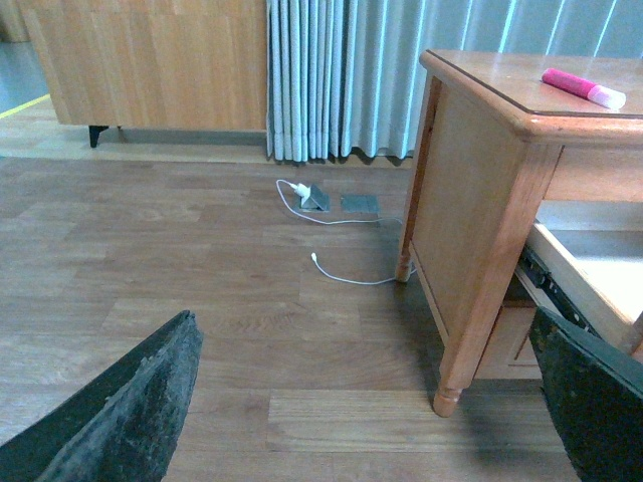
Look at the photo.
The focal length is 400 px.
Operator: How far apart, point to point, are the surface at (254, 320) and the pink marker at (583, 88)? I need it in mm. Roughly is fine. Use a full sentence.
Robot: The distance separating the surface at (254, 320) and the pink marker at (583, 88) is roughly 699 mm.
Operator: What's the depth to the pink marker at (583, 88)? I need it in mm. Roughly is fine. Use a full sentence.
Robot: Along the camera's viewing axis, the pink marker at (583, 88) is 420 mm out.
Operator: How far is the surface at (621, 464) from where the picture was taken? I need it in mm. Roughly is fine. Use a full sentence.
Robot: The depth of the surface at (621, 464) is 71 mm.
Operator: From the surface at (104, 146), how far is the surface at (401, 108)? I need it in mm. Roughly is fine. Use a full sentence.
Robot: The vector from the surface at (104, 146) to the surface at (401, 108) has a length of 1252 mm.
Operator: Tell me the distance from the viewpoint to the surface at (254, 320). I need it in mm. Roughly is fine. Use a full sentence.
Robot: Judging by eye, the surface at (254, 320) is 870 mm from the camera.
